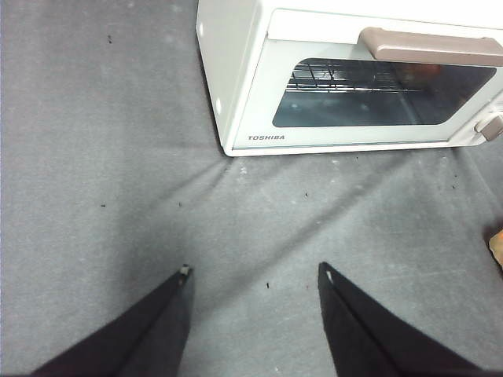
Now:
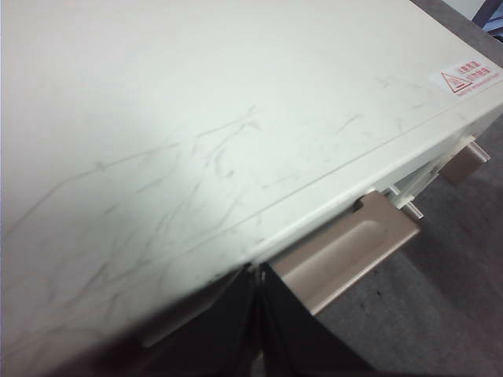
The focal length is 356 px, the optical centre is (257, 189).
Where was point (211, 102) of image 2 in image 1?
out of view
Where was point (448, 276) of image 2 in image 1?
out of view
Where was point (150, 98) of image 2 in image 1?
out of view
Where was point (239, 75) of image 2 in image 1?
out of view
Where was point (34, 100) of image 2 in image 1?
out of view
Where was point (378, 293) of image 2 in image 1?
[453, 186]
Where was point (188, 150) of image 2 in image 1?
out of view
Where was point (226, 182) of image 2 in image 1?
out of view
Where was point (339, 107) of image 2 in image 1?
out of view
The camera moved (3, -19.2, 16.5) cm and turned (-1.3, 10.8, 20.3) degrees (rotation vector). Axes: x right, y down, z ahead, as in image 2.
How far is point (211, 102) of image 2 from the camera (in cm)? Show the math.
Same point in image 1: out of view, so can't triangulate
Depth ≈ 16.3 cm
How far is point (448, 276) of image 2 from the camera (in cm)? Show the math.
Same point in image 1: out of view, so can't triangulate
Depth ≈ 38.4 cm
